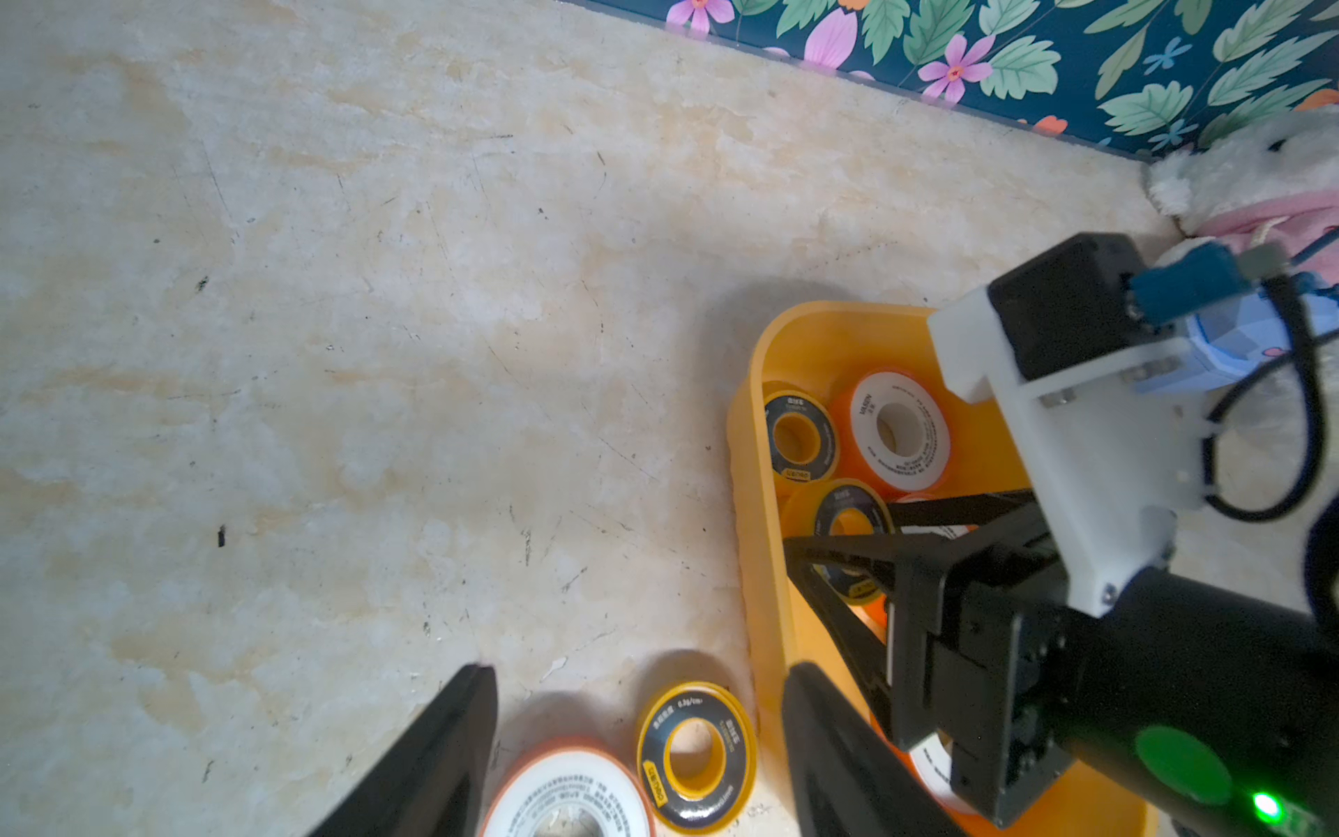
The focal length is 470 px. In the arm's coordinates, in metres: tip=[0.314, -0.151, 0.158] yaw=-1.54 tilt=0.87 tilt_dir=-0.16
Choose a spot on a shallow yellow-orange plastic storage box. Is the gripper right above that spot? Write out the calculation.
Shallow yellow-orange plastic storage box: at (825, 341)
Going straight down, the gripper lands at: (587, 646)
Offset right in the image ≈ 0.119 m
Offset up in the image ≈ 0.143 m
Image right, in the arm's axes = (cos(yaw), sin(yaw)) = (cos(-1.54), sin(-1.54)) = (0.031, -1.000)
Image up, in the arm's axes = (-sin(yaw), cos(yaw)) = (1.000, 0.031)
Move = offset right × image right + offset up × image up = 0.119 × (0.031, -1.000) + 0.143 × (1.000, 0.031) = (0.147, -0.115) m
Goal = tip + move = (0.314, -0.151) + (0.147, -0.115) = (0.461, -0.266) m
Length of the move = √(0.147² + (-0.115)²) = 0.187 m
Lined up (within 0.02 m)? 0.187 ≥ 0.02, so no
